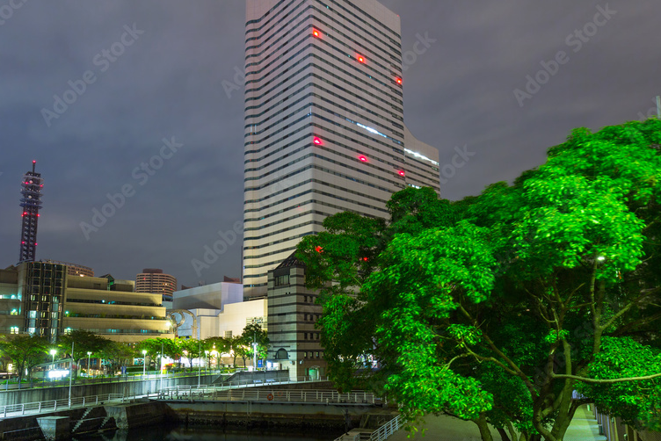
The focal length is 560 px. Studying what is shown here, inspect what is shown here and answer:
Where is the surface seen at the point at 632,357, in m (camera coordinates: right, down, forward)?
(6.86, 3.13, 12.86)

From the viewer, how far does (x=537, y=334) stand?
16421 mm

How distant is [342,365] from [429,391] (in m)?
6.80

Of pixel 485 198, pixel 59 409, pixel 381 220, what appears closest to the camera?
pixel 485 198

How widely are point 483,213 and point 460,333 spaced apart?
13.3 ft

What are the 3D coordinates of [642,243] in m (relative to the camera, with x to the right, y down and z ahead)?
(7.68, 0.58, 13.93)

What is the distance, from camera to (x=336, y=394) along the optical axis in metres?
61.8

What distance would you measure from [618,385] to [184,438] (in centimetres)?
4824

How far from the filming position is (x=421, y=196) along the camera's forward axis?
2365cm

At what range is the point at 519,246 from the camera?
12213 millimetres

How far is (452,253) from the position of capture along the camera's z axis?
12806 millimetres

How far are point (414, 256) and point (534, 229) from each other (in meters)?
2.70

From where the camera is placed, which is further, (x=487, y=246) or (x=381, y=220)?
(x=381, y=220)

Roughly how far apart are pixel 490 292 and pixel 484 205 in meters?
2.86

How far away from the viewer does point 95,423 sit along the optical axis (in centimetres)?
5361

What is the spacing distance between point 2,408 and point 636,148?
52328 millimetres

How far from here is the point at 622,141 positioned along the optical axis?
14.2 meters

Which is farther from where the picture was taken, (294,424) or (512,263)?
(294,424)

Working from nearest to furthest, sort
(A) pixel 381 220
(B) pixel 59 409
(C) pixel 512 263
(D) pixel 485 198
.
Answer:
1. (C) pixel 512 263
2. (D) pixel 485 198
3. (A) pixel 381 220
4. (B) pixel 59 409

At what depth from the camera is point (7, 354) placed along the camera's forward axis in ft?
235

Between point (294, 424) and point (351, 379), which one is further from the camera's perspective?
point (294, 424)

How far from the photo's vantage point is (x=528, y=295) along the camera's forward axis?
626 inches

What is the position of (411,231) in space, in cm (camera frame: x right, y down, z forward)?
(316, 43, 2191)
